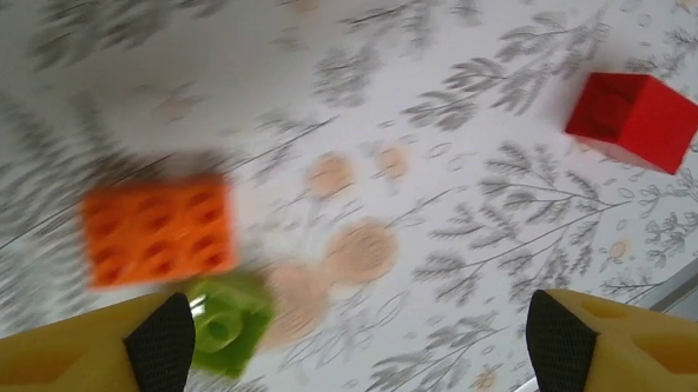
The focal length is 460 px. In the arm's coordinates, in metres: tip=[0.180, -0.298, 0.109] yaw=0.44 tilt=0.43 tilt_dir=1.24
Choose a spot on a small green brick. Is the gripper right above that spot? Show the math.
Small green brick: pixel (229, 323)
Going straight down, the gripper lands at: (286, 197)
Error right in the picture ≈ -0.025 m
Error up in the picture ≈ -0.040 m
Picture right, in the arm's axes = (cos(yaw), sin(yaw)) = (cos(0.44), sin(0.44)) = (0.905, 0.426)
Picture up, in the arm's axes = (-sin(yaw), cos(yaw)) = (-0.426, 0.905)
Move = error right · picture right + error up · picture up = -0.025 · (0.905, 0.426) + (-0.040) · (-0.426, 0.905) = (-0.006, -0.047) m
New position = tip + move = (0.180, -0.298) + (-0.006, -0.047) = (0.174, -0.345) m
Distance to move = √((-0.006)² + (-0.047)²) = 0.047 m
Lined up (within 0.02 m)? 0.047 ≥ 0.02, so no
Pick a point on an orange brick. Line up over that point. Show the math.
Orange brick: pixel (160, 228)
Going straight down, the gripper lands at: (286, 197)
Error right in the picture ≈ -0.045 m
Error up in the picture ≈ -0.001 m
Picture right, in the arm's axes = (cos(yaw), sin(yaw)) = (cos(0.44), sin(0.44)) = (0.905, 0.426)
Picture up, in the arm's axes = (-sin(yaw), cos(yaw)) = (-0.426, 0.905)
Move = error right · picture right + error up · picture up = -0.045 · (0.905, 0.426) + (-0.001) · (-0.426, 0.905) = (-0.040, -0.020) m
New position = tip + move = (0.180, -0.298) + (-0.040, -0.020) = (0.140, -0.318) m
Distance to move = √((-0.040)² + (-0.020)²) = 0.045 m
Lined up to begin with (within 0.02 m)? 0.045 ≥ 0.02, so no
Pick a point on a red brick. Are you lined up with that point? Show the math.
Red brick: pixel (634, 120)
Going straight down, the gripper lands at: (286, 197)
Error right in the picture ≈ 0.140 m
Error up in the picture ≈ 0.027 m
Picture right, in the arm's axes = (cos(yaw), sin(yaw)) = (cos(0.44), sin(0.44)) = (0.905, 0.426)
Picture up, in the arm's axes = (-sin(yaw), cos(yaw)) = (-0.426, 0.905)
Move = error right · picture right + error up · picture up = 0.140 · (0.905, 0.426) + 0.027 · (-0.426, 0.905) = (0.115, 0.084) m
New position = tip + move = (0.180, -0.298) + (0.115, 0.084) = (0.295, -0.214) m
Distance to move = √(0.115² + 0.084²) = 0.142 m
Lined up (within 0.02 m)? 0.142 ≥ 0.02, so no
